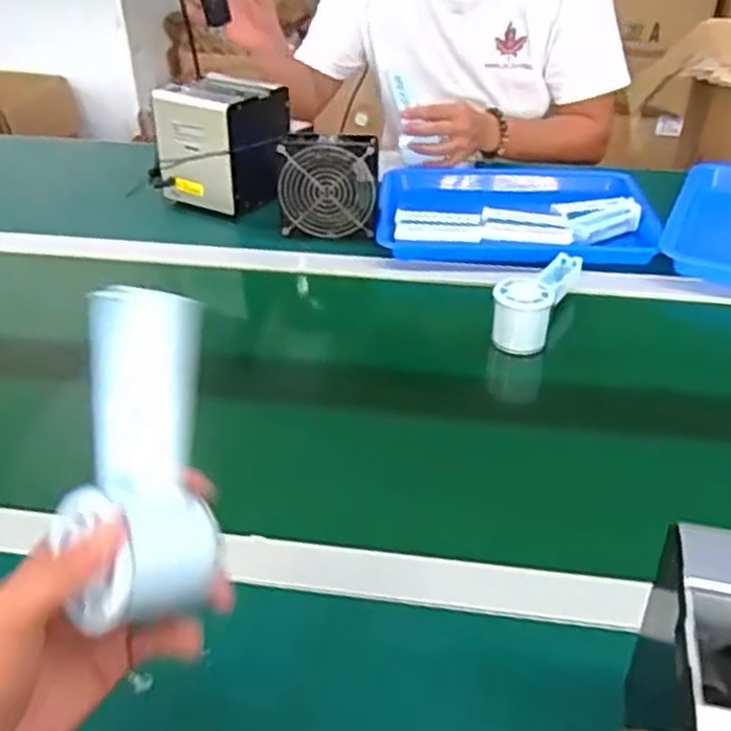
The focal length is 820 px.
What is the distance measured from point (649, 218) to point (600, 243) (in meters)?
0.10

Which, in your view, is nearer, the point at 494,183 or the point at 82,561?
the point at 82,561

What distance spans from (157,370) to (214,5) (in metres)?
0.81

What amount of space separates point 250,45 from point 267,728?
2.883 feet

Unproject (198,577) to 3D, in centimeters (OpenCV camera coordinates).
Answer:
(-7.9, 10.0, 39.0)

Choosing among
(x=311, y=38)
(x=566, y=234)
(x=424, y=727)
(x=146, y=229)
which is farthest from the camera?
(x=311, y=38)

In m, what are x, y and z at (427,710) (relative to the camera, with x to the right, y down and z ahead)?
(0.041, 0.226, 0.542)

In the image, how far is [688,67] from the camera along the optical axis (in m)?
1.36

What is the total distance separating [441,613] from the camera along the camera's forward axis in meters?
0.56

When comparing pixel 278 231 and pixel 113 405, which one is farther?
pixel 278 231

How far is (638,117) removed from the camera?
57.67 inches

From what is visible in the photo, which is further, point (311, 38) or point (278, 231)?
point (311, 38)

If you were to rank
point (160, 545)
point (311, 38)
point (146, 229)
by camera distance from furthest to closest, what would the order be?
1. point (311, 38)
2. point (146, 229)
3. point (160, 545)

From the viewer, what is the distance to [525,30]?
124.8 cm

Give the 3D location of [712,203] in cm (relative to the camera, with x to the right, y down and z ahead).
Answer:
(44.7, -20.8, 105.2)

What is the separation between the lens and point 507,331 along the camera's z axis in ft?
2.63

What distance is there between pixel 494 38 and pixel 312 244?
0.51 m

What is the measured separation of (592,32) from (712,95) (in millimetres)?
270

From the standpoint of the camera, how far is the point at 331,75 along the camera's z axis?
4.401 feet

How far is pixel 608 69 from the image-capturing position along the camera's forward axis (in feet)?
4.12

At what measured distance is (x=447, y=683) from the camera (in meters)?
0.55

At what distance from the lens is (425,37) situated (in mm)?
1300

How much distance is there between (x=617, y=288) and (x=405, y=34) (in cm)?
62.7
